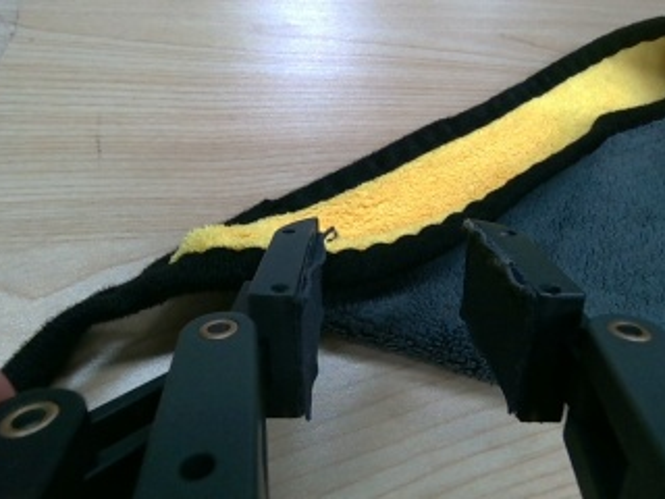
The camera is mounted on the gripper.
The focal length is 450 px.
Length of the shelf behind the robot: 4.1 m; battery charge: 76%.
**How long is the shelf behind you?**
4.1 m

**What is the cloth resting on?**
The cloth is resting on a light wooden surface.

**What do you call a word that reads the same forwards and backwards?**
It is called a palindrome.

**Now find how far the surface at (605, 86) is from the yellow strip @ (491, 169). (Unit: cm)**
8.8 cm.

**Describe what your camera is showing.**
Two black gripper jaws are open in front of a folded, fuzzy cloth with black edging on a wood-grain surface.

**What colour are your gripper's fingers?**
Your gripper's fingers are black.

